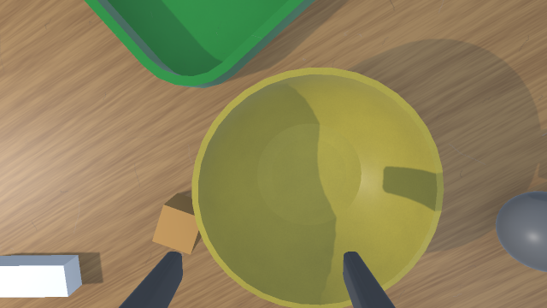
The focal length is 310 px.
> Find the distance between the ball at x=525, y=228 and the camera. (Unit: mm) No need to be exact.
161 millimeters.
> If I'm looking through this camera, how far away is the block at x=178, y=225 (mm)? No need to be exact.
177 millimeters.
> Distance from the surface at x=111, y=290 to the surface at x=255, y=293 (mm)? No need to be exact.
117 millimeters.
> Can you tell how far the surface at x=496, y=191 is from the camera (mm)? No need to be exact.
191 millimeters.
